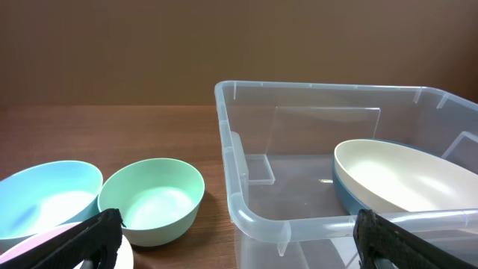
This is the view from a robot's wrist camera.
The blue bowl near (x=48, y=193) lies, in relation to the green bowl near (x=153, y=190), on the left side of it in the image.
Since the blue bowl near (x=48, y=193) won't move, the container near (x=286, y=120) must go to the left in the image to meet it.
the on-screen vertical direction for getting the green bowl near (x=153, y=190) to the container near (x=286, y=120) is up
